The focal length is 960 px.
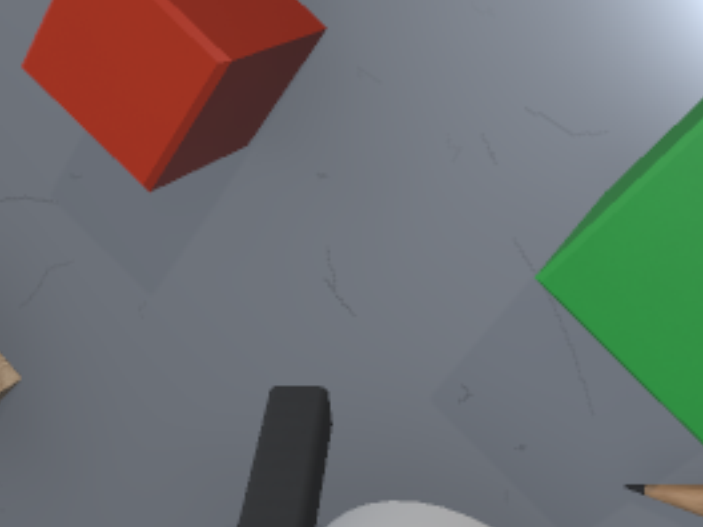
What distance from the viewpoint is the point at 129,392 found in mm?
251

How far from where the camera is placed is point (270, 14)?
173 millimetres

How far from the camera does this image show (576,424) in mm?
189

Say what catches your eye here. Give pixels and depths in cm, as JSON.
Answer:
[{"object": "cube", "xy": [169, 43], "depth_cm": 16.0}]

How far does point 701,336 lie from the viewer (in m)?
0.12

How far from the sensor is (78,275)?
243 mm

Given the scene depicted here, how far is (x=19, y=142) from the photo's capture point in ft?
0.77

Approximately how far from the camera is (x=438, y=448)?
8.22 inches
